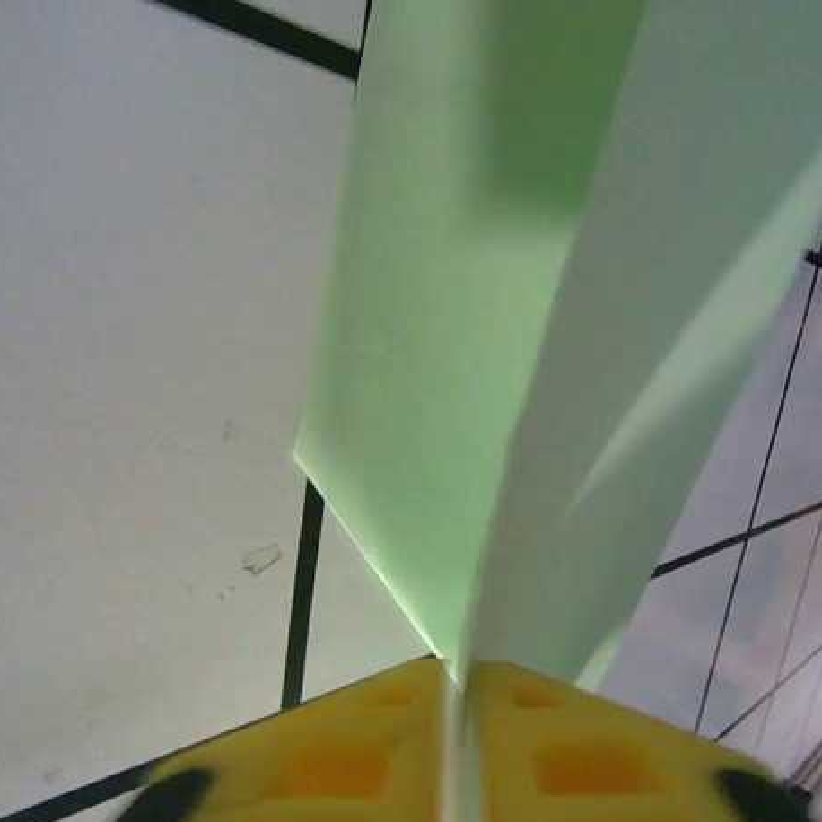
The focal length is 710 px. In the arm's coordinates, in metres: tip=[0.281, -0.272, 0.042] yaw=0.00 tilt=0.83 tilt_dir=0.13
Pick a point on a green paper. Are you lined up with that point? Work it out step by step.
Green paper: at (571, 237)
Where the gripper would land if lowered straight down: (310, 598)
Error right in the image ≈ 0.060 m
Error up in the image ≈ 0.053 m
Image right, in the arm's axes = (cos(yaw), sin(yaw)) = (cos(0.00), sin(0.00)) = (1.000, 0.000)
Image up, in the arm's axes = (-sin(yaw), cos(yaw)) = (0.000, 1.000)
Move = error right * image right + error up * image up = 0.060 * (1.000, 0.000) + 0.053 * (0.000, 1.000) = (0.060, 0.053) m
New position = tip + move = (0.281, -0.272) + (0.060, 0.053) = (0.341, -0.219) m
Distance to move = sqrt(0.060^2 + 0.053^2) = 0.080 m
Lined up (within 0.02 m)? 0.080 >= 0.02, so no
